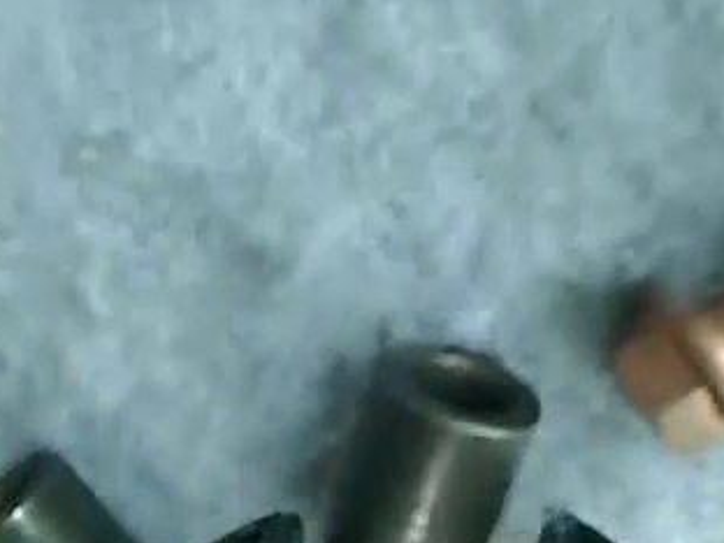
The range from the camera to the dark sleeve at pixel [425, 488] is 0.11 m.
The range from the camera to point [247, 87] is 0.11 m.
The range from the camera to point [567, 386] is 0.12 m.
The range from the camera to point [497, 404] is 0.11 m.
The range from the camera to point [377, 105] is 0.11 m.
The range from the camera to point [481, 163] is 0.11 m.
